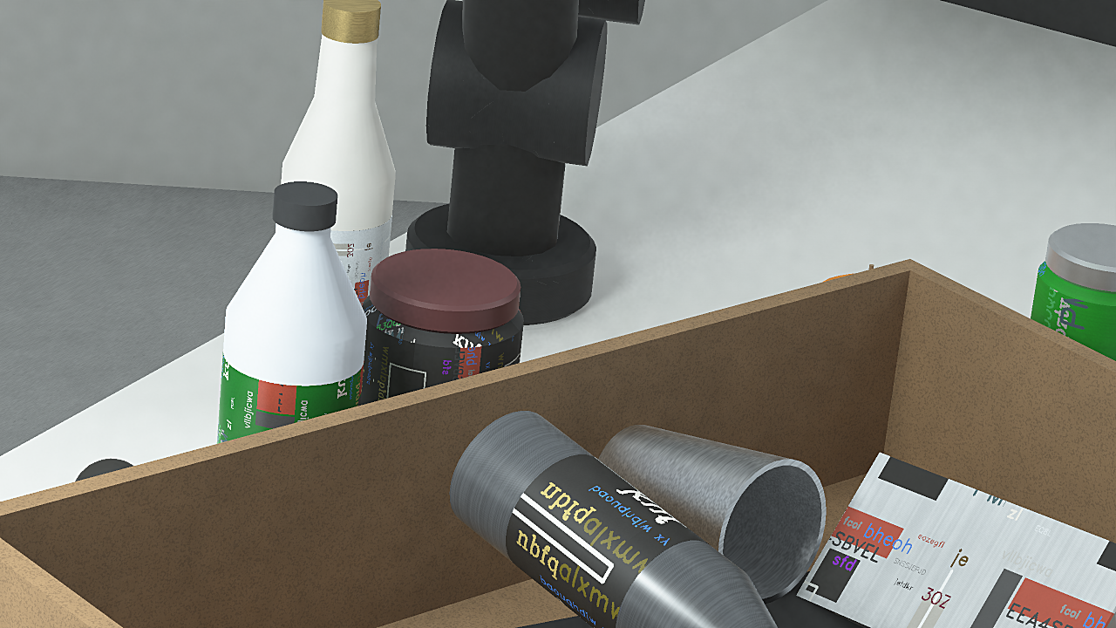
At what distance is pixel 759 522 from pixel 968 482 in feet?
0.68

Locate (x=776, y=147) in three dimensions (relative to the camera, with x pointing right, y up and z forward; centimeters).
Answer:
(14.3, 10.9, 248.0)

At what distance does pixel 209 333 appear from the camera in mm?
4004

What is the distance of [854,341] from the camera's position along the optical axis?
1986 mm

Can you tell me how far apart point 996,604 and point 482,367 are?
0.938 ft

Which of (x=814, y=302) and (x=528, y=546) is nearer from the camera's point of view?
(x=528, y=546)

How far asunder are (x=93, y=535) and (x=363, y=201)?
0.35 m

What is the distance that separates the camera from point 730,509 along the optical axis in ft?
5.76

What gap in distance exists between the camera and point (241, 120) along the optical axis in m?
4.34

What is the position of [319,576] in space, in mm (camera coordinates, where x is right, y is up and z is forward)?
(-113, -124, 1786)

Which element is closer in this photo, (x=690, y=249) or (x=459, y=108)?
(x=459, y=108)

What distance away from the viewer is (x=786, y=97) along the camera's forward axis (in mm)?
2570

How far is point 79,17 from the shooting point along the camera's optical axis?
14.030 feet

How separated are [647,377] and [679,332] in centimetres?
2.8

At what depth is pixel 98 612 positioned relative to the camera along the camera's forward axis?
1.57m

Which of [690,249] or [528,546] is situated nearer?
[528,546]

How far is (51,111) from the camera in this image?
4.32 meters
